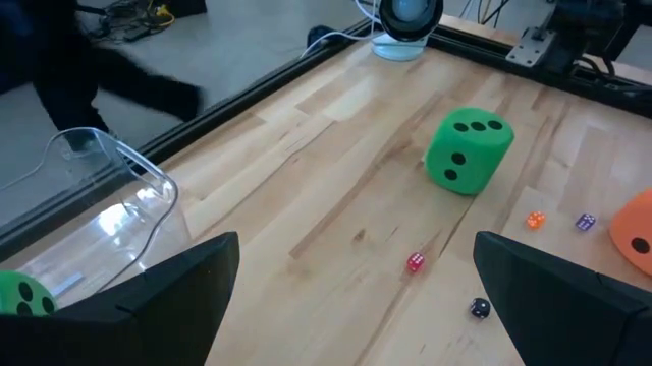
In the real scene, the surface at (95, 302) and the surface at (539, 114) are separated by 24.8 inches, point to point.
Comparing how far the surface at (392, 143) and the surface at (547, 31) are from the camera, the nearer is the surface at (392, 143).
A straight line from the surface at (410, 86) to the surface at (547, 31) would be 10.3 inches long.
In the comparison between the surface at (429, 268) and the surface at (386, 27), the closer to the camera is the surface at (429, 268).
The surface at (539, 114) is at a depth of 21.1 inches.
